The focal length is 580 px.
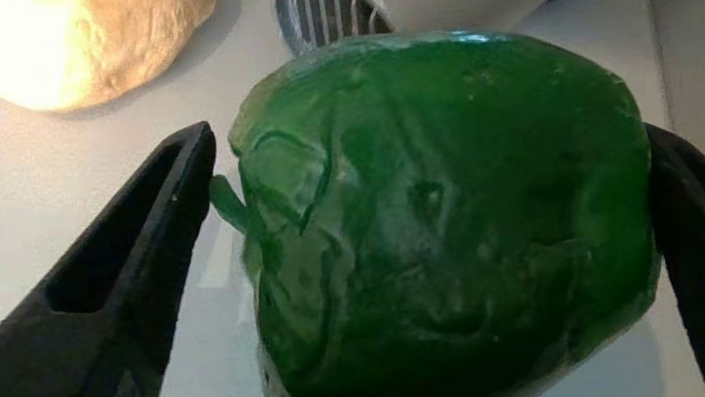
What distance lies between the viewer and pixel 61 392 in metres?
0.07

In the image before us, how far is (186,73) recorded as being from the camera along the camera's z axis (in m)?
0.23

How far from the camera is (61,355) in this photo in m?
0.07

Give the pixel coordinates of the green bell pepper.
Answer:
[442,219]

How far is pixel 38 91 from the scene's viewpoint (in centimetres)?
19.5

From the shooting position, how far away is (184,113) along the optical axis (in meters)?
0.22

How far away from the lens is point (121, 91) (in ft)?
0.69

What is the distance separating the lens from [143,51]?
0.21m

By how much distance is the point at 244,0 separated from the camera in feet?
0.80
